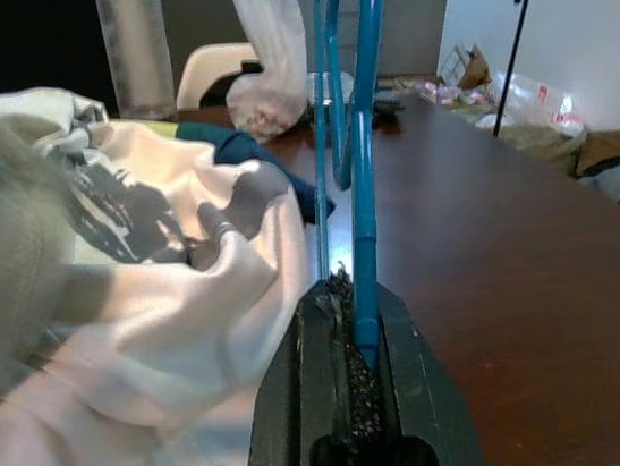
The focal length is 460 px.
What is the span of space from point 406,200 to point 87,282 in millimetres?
375

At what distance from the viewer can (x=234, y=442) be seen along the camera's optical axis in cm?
14.0

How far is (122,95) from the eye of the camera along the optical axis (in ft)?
2.073

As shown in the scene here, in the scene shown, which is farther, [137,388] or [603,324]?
[603,324]

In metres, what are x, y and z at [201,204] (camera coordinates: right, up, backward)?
(-0.048, 0.012, -0.199)

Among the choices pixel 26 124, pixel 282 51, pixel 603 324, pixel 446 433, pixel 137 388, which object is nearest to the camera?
pixel 446 433

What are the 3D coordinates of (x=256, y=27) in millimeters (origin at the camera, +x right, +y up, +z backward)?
(-74, 285, -634)

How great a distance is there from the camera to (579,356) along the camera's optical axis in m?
0.281

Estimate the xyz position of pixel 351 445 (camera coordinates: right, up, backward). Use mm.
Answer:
(6, -32, -69)

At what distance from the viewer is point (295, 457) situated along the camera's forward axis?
6.4 cm

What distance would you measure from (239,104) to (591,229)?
1.474 feet

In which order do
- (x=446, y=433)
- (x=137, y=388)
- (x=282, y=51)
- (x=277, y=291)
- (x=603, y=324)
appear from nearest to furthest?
1. (x=446, y=433)
2. (x=137, y=388)
3. (x=277, y=291)
4. (x=603, y=324)
5. (x=282, y=51)

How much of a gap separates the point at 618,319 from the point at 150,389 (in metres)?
0.317

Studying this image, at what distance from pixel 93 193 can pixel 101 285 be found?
6.9 cm

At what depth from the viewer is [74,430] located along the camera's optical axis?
0.118 metres

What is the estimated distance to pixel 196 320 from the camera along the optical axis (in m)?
0.137

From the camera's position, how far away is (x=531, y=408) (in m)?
0.243

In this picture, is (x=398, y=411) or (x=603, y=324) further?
(x=603, y=324)

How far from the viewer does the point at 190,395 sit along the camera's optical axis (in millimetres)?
133

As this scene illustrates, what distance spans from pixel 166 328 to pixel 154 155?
0.139 metres

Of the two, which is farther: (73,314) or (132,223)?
(132,223)

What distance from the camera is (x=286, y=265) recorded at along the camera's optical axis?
16.7 centimetres

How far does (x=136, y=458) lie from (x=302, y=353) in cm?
8.1
